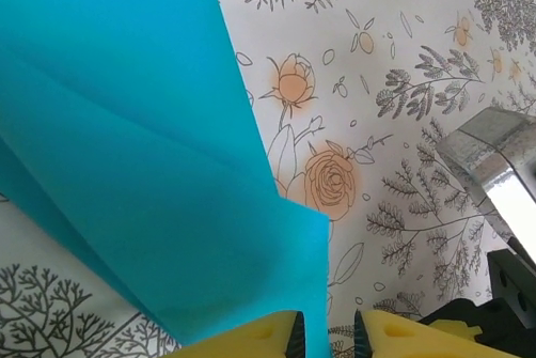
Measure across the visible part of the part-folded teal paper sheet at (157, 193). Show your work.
Real size: about 6.3 cm
Edges: (93, 269), (244, 90)
Size in pixels = sqrt((244 - 93)^2 + (269 - 90)^2) = 234 px
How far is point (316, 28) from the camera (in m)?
0.16
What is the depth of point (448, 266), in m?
0.21
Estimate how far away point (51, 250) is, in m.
0.09
